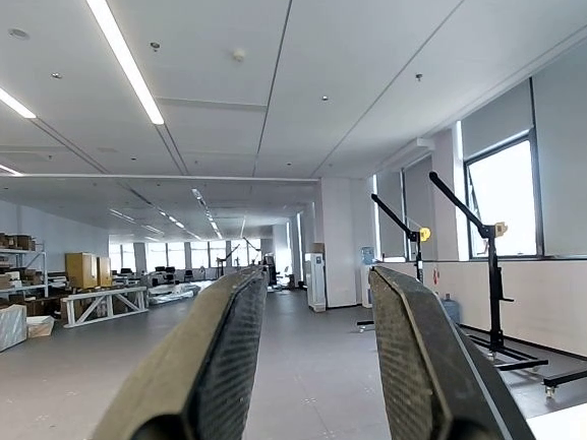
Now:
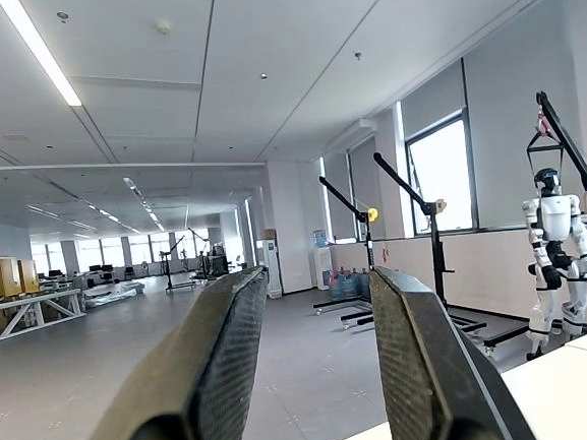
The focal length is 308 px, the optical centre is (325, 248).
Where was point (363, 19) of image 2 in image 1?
[426, 42]
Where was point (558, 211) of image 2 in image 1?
out of view
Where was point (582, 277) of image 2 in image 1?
out of view
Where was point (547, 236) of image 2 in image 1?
out of view
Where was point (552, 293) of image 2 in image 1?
out of view
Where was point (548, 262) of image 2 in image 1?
out of view
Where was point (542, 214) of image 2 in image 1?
out of view
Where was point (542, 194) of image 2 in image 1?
out of view
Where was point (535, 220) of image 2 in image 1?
out of view
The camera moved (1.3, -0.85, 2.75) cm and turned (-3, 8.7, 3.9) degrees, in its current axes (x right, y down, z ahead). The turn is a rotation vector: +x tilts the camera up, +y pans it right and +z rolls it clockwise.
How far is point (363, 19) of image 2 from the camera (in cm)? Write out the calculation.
Match in image 1: (426, 42)
Lens distortion: small
Without the rotation = (426, 42) rotated by (3, -8.7, -3.9) degrees = (364, 21)
Disparity in y = 21 − 19 = 2 px, too small to triangulate
Estimated depth ≈ 249.3 cm
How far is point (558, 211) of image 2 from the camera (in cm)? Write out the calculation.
Match in image 1: out of view, so can't triangulate
Estimated depth ≈ 180.3 cm
